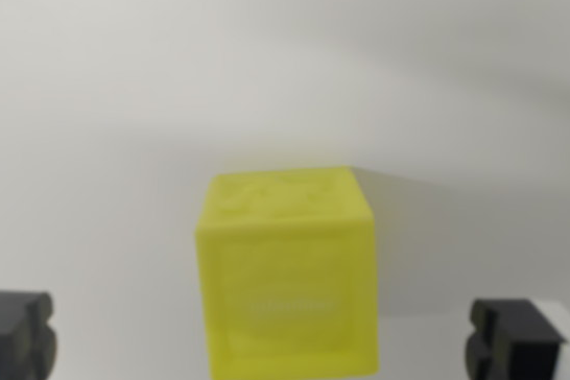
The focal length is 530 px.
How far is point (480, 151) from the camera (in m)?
0.202
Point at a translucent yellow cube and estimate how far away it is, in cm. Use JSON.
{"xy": [286, 262], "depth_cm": 15.8}
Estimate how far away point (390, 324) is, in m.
0.222
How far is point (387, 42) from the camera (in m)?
0.191
